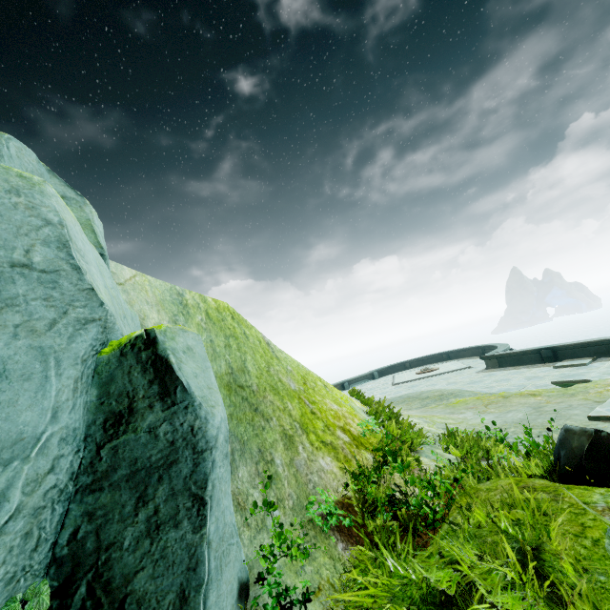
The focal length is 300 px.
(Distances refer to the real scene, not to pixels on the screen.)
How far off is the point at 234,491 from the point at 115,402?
2.01 m

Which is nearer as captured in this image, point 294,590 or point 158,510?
point 158,510

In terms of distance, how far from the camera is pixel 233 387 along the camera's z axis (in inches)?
194

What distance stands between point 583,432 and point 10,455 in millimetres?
5027

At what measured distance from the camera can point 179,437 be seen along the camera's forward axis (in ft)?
9.12

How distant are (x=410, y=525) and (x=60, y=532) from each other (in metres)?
3.28

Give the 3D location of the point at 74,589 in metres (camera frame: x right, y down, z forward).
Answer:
(-1.71, 2.11, 2.26)

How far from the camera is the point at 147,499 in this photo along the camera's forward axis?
256 centimetres

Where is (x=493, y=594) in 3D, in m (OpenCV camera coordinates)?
(0.97, 1.49, 1.57)

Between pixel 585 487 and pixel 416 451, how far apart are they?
10.9 ft

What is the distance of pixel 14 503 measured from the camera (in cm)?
208

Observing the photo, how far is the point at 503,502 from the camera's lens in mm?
2324

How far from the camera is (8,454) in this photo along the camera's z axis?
2.14m

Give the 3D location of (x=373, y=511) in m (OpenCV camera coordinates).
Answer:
(0.88, 2.65, 3.92)

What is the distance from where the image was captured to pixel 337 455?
4703 millimetres

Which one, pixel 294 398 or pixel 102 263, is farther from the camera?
pixel 294 398

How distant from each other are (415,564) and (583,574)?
998 mm

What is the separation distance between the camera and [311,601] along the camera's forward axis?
2816 mm

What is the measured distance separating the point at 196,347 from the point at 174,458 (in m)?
1.21

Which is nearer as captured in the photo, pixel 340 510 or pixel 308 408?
pixel 340 510

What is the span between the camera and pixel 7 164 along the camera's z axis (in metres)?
3.38

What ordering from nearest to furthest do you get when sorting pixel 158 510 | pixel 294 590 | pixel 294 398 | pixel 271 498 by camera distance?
1. pixel 158 510
2. pixel 294 590
3. pixel 271 498
4. pixel 294 398

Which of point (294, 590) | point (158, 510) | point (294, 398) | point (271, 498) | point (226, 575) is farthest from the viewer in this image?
point (294, 398)
